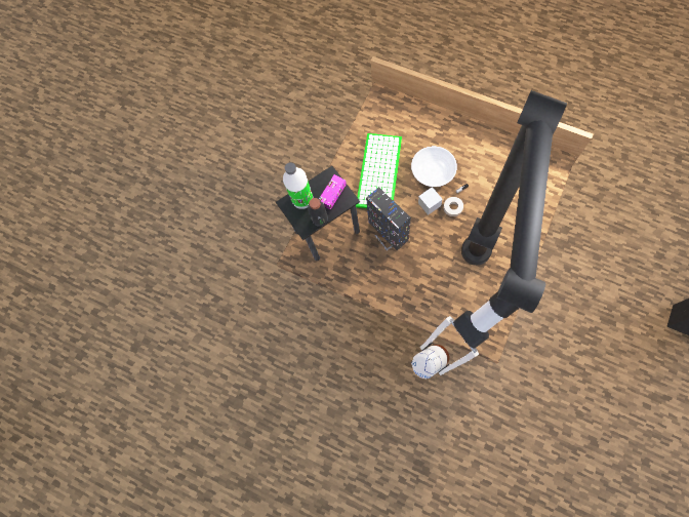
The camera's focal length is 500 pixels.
range the box at pixel <332, 191> to the jar at pixel <430, 361> = 0.6 m
which nearer the keyboard at pixel <378, 166> vs the jar at pixel <430, 361> = the jar
3D distance between the keyboard at pixel <378, 166> and the bowl at pixel <434, 166> = 0.2 m
the spot at pixel <476, 251> depth value = 1.6 m
